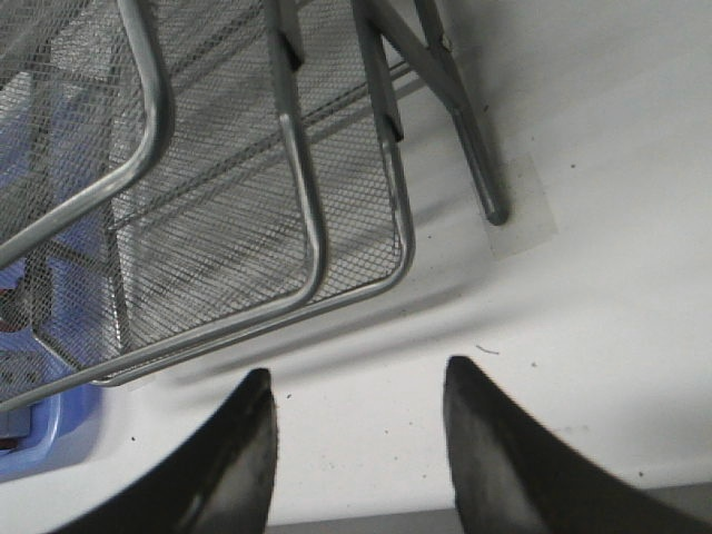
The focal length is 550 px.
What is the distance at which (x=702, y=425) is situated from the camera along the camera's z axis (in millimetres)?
195

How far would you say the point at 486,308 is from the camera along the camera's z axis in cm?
24.8

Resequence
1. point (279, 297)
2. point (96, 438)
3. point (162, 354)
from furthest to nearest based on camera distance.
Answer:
point (96, 438)
point (162, 354)
point (279, 297)

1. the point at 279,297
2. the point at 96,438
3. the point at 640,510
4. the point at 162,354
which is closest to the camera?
the point at 640,510

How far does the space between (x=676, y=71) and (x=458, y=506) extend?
201 millimetres

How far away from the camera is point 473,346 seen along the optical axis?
0.248 meters

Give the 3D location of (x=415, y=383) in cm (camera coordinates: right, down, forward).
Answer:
(3.0, 6.2, 26.1)

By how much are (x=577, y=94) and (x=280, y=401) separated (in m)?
0.216

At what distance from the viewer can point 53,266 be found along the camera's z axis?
0.350 m

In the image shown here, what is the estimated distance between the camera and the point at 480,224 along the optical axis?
0.258 metres

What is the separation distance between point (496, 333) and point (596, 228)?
2.39 inches

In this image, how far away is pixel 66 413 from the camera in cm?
39.3

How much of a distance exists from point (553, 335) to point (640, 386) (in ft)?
0.119

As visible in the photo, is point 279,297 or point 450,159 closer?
point 279,297

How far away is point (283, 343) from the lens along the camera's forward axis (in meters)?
0.314

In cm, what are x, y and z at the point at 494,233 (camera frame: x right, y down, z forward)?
(6.5, -1.0, 25.3)

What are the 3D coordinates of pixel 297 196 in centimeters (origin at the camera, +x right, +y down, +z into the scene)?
(-1.6, -1.7, 15.8)

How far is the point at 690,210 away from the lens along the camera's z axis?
0.209m

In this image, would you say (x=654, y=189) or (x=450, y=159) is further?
(x=450, y=159)

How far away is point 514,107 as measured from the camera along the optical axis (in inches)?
10.20

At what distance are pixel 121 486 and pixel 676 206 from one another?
0.370 meters

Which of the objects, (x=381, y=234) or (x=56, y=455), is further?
(x=56, y=455)

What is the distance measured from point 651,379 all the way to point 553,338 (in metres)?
0.038
